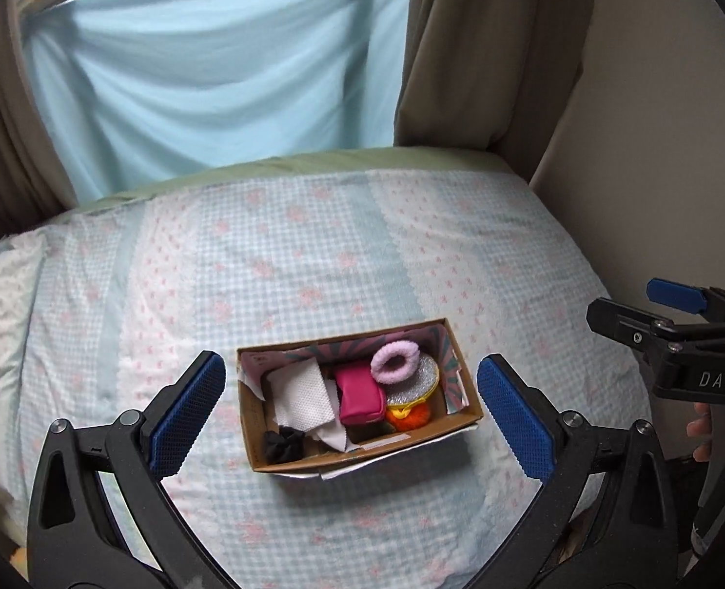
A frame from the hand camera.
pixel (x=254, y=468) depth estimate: 0.311 m
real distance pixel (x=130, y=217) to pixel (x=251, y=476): 0.679 m
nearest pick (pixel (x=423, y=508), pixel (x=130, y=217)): Pixel (x=423, y=508)
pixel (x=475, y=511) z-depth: 0.378 m
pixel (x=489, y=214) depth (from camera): 0.717 m
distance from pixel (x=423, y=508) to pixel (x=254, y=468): 0.271 m
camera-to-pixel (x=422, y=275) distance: 0.608 m
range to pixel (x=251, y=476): 0.384 m
